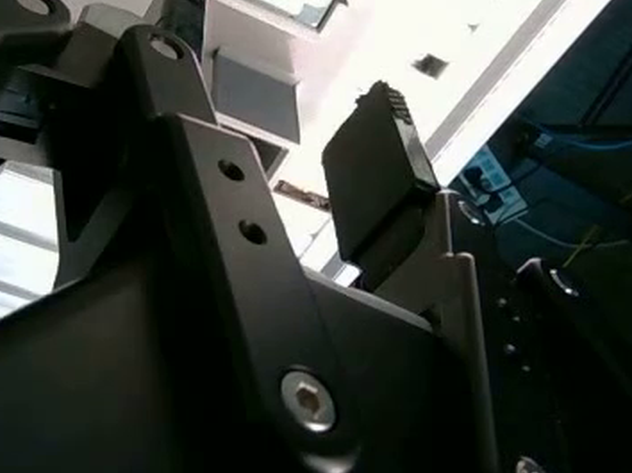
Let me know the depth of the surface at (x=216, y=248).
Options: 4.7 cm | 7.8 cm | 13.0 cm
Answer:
7.8 cm
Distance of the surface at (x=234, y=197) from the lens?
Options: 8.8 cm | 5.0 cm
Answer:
8.8 cm
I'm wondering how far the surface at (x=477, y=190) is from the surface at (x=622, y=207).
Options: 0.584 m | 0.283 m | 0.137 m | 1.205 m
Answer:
0.283 m
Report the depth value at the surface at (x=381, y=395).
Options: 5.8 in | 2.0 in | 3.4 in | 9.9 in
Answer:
3.4 in
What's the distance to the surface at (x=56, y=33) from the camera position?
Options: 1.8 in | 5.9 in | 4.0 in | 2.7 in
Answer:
4.0 in
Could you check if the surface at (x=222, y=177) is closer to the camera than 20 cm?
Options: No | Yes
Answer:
Yes
